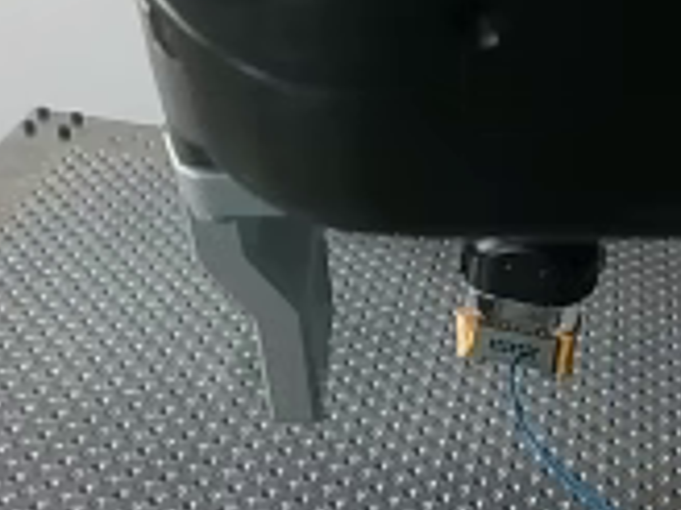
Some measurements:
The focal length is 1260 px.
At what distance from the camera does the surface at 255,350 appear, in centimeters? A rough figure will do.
about 85 centimeters
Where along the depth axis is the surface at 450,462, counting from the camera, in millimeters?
about 761 millimeters
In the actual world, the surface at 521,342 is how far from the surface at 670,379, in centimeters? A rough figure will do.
about 22 centimeters
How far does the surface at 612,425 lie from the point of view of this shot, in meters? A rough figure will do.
about 0.80 meters
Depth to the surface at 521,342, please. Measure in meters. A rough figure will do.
about 0.67 meters
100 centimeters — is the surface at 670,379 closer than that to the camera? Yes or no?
yes
